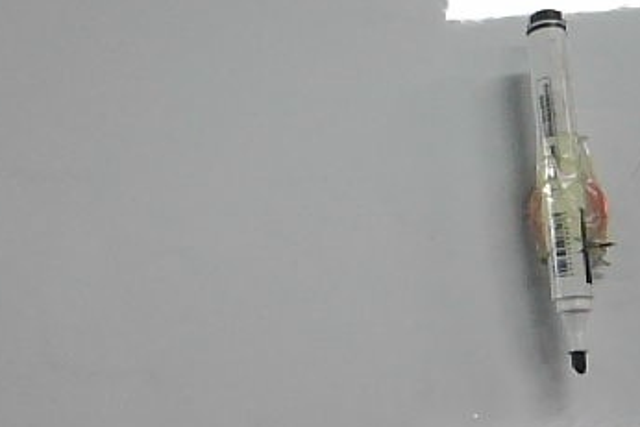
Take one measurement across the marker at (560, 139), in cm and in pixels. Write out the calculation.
Physical size: about 12.4 cm
Edges: (542, 10), (587, 321)
Apparent size = sqrt((587 - 542)^2 + (321 - 10)^2) = 314 px
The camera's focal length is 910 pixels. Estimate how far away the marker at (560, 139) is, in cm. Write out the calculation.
Distance = focal length * physical size / apparent size = 910 * 12.4 / 314 = 35.9 cm
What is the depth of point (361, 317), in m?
0.337
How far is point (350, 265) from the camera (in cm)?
34.2
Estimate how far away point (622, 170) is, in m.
0.355
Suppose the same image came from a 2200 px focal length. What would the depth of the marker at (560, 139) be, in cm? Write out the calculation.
Distance = focal length * physical size / apparent size = 2200 * 12.4 / 314 = 86.9 cm
